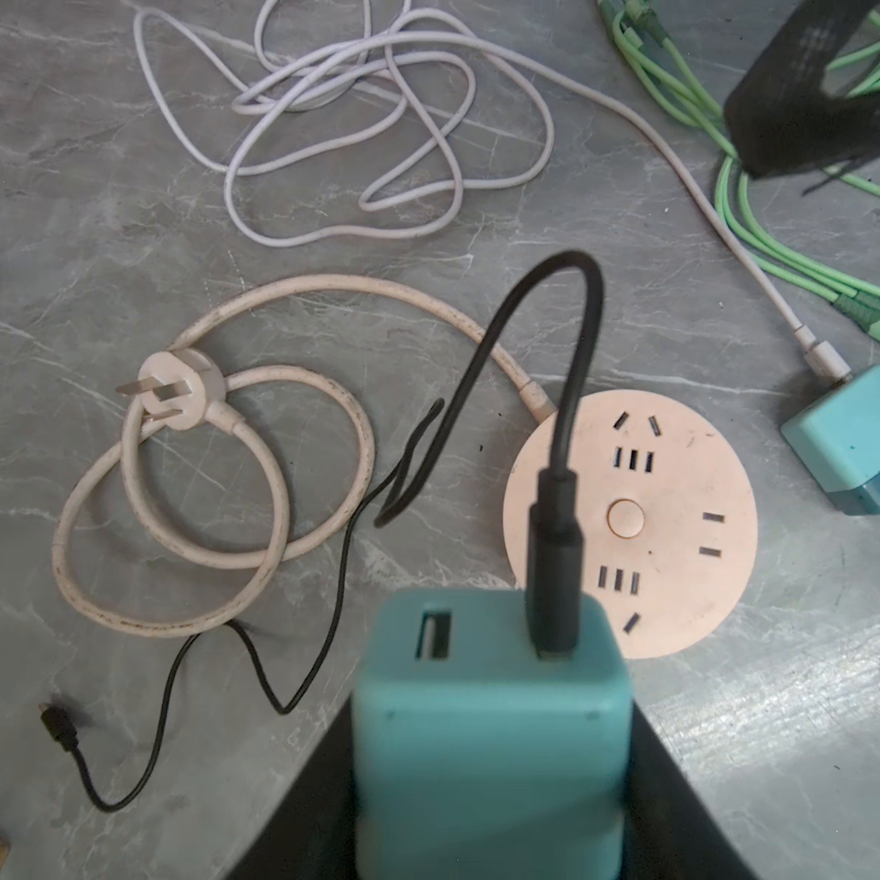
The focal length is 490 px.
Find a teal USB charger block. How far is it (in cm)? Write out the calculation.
Pixel: (490, 741)
Edge pixels: (353, 734), (629, 734)
Apparent span = 629 - 353 = 276 px
True span ~ 3.8 cm
Depth = focal length * true span / apparent span = 490 * 3.8 / 276 = 6.7 cm
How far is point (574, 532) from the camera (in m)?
0.070
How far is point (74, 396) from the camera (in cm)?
27.4
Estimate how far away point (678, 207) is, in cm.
24.5
